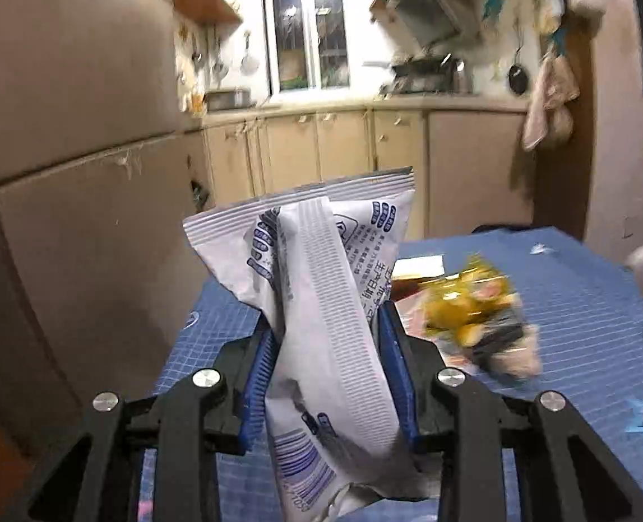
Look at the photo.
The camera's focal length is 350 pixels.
I'd like the distance from the camera to the white printed wrapper at (323, 310).
[1] 0.094 m [2] 0.056 m
Answer:
[1]
As seen in the photo, which lies farther from the camera: the crumpled wrapper at (468, 310) or the spot at (429, 511)?
[1] the spot at (429, 511) [2] the crumpled wrapper at (468, 310)
Answer:
[2]
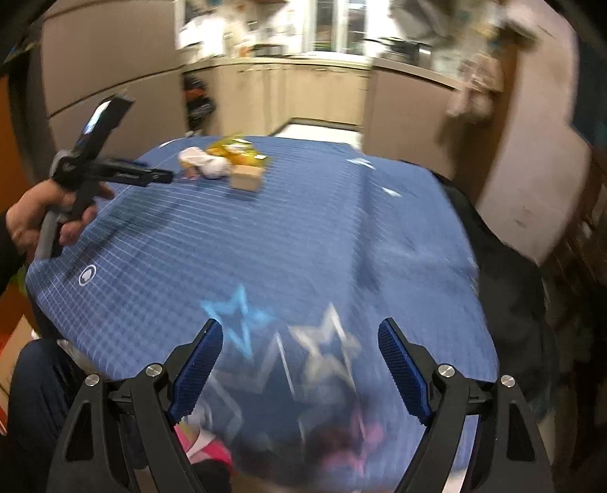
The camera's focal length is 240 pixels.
I'd like the distance from the camera to the spot at (439, 159).
[1] 1.650 m [2] 1.036 m
Answer:
[2]
As seen in the photo, which lies farther from the camera: the spot at (413, 145) or the spot at (277, 236)?
[1] the spot at (277, 236) [2] the spot at (413, 145)
Answer:
[2]
